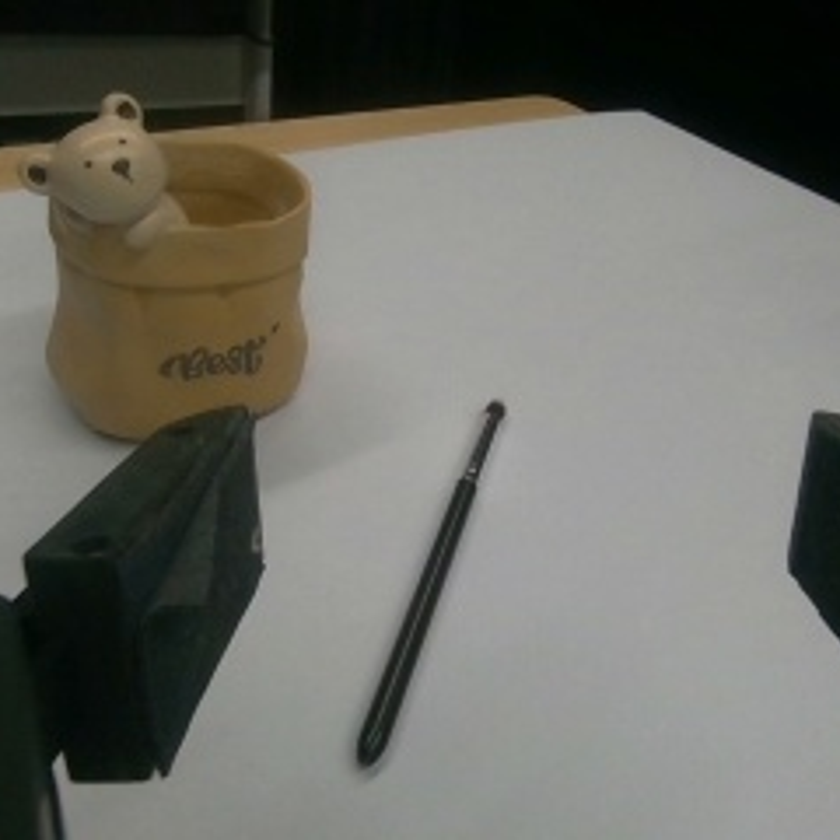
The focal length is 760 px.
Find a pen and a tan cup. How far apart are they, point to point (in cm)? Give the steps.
Pen: at (432, 575), depth ≈ 22.6 cm
Tan cup: at (176, 330), depth ≈ 22.6 cm
Difference across the image ≈ 10.5 cm
Depth difference = 22.6 − 22.6 = 0.0 cm
Total distance = √(difference across the image² + depth difference²) = √(10.5² + 0.0²) = 10.5 cm
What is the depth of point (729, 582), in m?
0.252
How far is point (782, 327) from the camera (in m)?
0.400
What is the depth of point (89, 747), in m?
0.069
